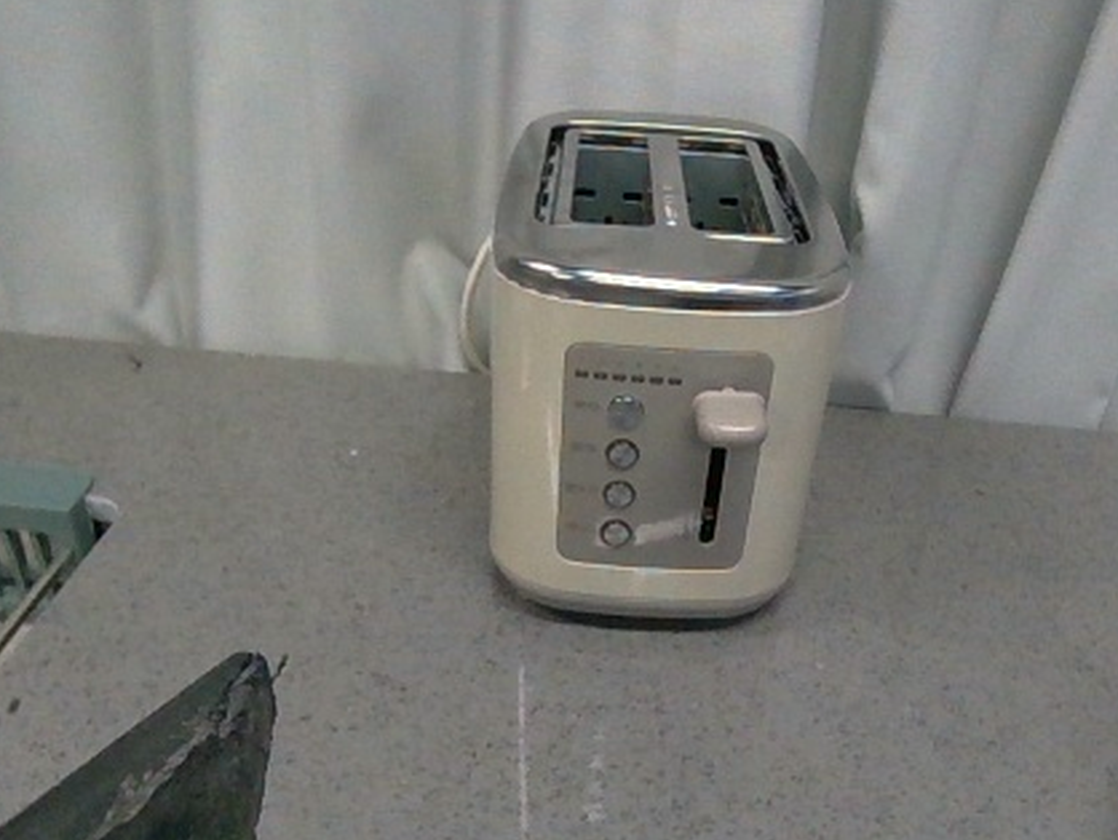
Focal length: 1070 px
Query: What's the actual width across the cream toaster in inches? Roughly is fine.
Result: 6
Query: Checking: how far is the cream toaster from my camera right now in inches? Roughly is fine.
Result: 17
